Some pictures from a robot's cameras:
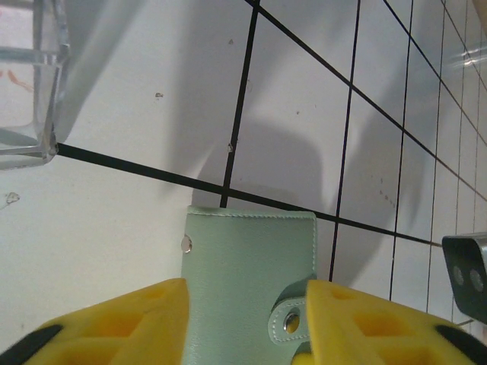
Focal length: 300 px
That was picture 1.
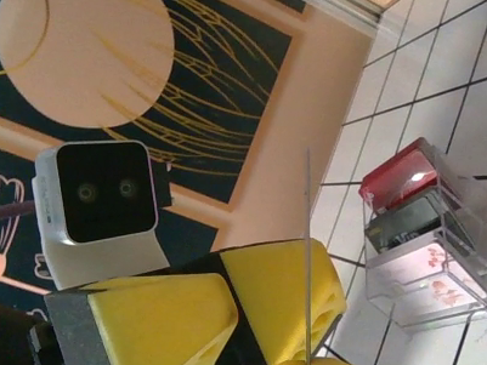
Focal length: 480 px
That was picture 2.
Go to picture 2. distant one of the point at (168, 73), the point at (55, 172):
the point at (168, 73)
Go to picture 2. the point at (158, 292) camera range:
13 centimetres
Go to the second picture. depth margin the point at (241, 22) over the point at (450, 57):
30 centimetres
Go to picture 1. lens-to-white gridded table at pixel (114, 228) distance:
11 centimetres
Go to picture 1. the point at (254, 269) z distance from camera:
13 centimetres
